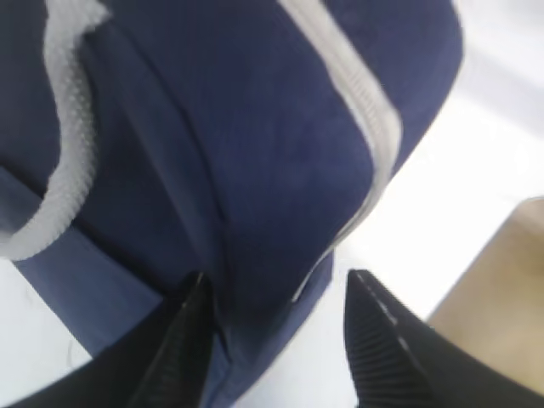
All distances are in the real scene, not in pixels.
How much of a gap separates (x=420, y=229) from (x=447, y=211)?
0.037 m

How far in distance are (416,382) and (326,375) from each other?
0.261m

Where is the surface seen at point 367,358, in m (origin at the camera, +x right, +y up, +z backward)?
(0.022, -0.039, -0.098)

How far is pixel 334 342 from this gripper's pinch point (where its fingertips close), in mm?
217

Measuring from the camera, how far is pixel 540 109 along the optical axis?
0.470m

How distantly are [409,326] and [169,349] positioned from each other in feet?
0.157

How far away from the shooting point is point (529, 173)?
17.10 inches

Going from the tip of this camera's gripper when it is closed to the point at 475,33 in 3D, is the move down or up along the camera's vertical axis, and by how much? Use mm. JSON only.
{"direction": "up", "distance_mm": 215}

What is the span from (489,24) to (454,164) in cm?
20.7

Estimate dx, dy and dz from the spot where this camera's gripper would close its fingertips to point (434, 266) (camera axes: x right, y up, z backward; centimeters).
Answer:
(13.8, -3.0, -24.3)

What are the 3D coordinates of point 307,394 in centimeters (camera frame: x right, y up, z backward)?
(2.5, -14.5, -29.9)

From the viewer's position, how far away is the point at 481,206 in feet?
1.314

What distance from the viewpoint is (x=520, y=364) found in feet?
1.157

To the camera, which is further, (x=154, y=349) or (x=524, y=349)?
(x=524, y=349)

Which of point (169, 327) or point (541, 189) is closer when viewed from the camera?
point (169, 327)

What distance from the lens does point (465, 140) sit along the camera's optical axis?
42.3 centimetres

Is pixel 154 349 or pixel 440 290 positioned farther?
pixel 440 290

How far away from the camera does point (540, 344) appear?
36.5cm

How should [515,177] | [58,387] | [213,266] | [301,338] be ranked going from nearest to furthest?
[58,387], [213,266], [301,338], [515,177]

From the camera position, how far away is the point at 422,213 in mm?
377

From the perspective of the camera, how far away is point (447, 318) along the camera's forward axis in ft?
1.149

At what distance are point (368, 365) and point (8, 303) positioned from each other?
0.859 ft

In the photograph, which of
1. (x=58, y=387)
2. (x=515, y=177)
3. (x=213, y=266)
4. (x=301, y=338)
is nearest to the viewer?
(x=58, y=387)

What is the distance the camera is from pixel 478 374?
7.0 cm

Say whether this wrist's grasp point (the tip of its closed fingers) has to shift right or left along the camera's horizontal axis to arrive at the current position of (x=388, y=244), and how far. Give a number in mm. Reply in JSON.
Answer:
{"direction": "right", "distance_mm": 97}

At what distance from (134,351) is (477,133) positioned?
434mm

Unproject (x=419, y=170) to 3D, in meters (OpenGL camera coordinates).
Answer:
(0.138, 0.019, -0.393)
